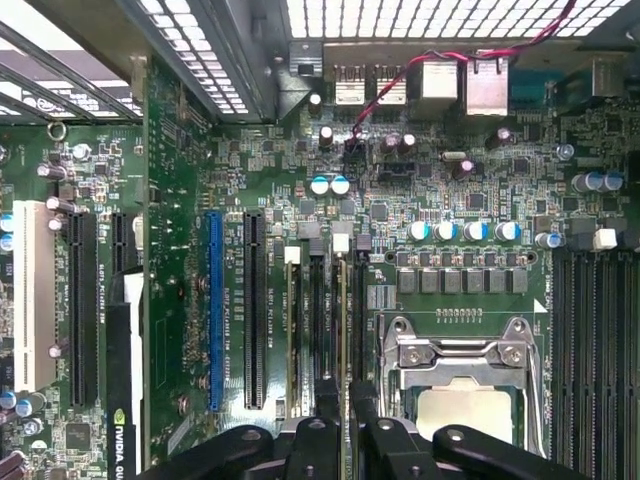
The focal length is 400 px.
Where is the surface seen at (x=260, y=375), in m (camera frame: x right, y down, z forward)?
(-0.027, 0.060, 0.183)

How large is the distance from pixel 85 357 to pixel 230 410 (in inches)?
2.84

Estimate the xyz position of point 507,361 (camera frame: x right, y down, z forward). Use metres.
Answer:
(0.087, 0.053, 0.180)

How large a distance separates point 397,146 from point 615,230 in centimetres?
10.5

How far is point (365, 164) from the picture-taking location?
18.7cm

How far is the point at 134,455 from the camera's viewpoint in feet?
0.389

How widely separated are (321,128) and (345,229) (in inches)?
1.84

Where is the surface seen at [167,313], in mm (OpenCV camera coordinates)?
(-50, 22, 130)

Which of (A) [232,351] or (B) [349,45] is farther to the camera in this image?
(A) [232,351]

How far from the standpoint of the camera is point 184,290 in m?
0.145

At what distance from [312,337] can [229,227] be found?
0.065 meters

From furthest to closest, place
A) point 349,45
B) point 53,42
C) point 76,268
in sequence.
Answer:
point 76,268 → point 349,45 → point 53,42

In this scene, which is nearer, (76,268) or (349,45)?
(349,45)

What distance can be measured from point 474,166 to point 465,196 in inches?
0.58

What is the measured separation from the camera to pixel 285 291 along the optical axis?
0.188 meters

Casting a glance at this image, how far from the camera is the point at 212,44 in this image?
114 mm

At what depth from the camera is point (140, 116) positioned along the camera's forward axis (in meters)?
0.181

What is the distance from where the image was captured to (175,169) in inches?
5.37

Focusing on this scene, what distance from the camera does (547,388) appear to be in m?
0.186

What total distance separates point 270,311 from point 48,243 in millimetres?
108

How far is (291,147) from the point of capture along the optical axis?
187 mm

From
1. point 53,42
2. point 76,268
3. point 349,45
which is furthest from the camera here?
point 76,268

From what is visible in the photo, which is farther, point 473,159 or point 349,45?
point 473,159
